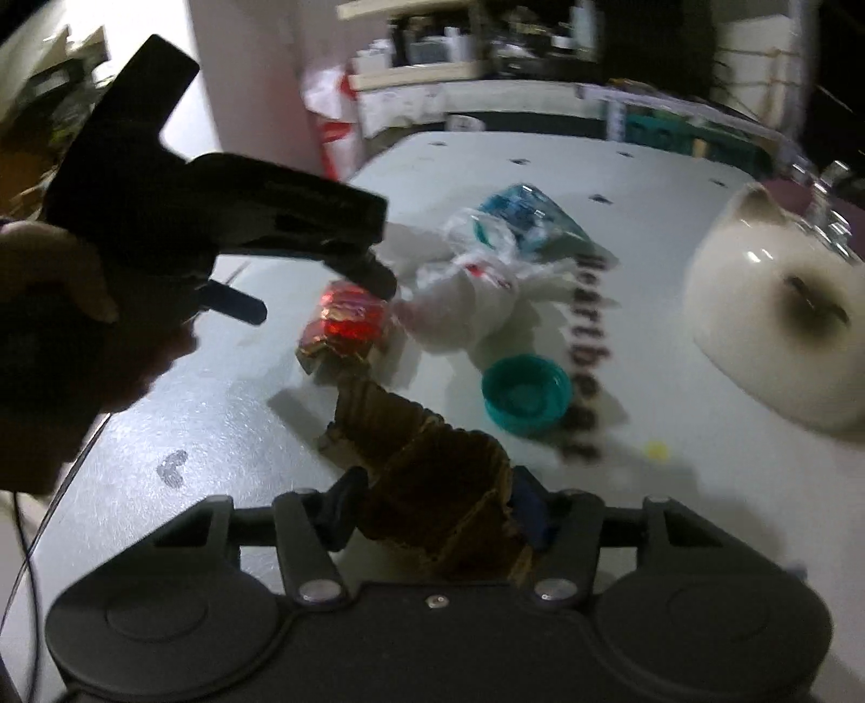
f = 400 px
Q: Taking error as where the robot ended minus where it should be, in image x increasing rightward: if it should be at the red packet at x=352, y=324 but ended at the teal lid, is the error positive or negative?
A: positive
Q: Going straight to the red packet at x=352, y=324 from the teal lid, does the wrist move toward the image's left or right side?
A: left
